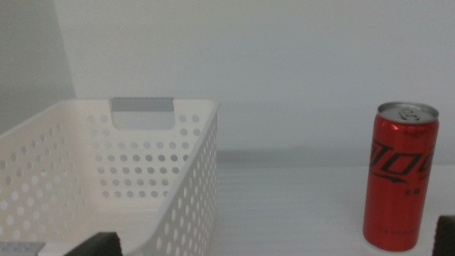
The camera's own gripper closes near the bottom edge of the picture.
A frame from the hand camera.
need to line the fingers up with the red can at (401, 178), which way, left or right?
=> right
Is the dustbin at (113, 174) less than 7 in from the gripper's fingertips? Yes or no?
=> no
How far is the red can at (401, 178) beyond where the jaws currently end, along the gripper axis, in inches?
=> roughly 8.9 in
